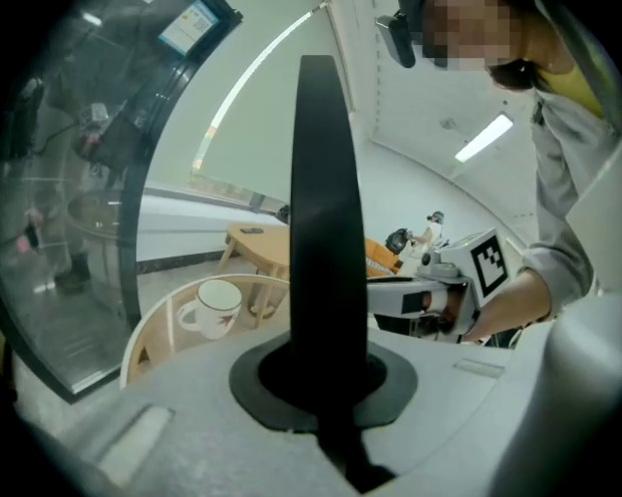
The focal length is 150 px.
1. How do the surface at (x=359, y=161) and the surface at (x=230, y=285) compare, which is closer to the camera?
surface at (x=230, y=285)
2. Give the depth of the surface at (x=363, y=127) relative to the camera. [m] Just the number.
2.17
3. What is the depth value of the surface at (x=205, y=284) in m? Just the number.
0.22
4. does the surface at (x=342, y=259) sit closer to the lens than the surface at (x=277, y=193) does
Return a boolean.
true
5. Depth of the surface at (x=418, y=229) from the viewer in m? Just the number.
2.74
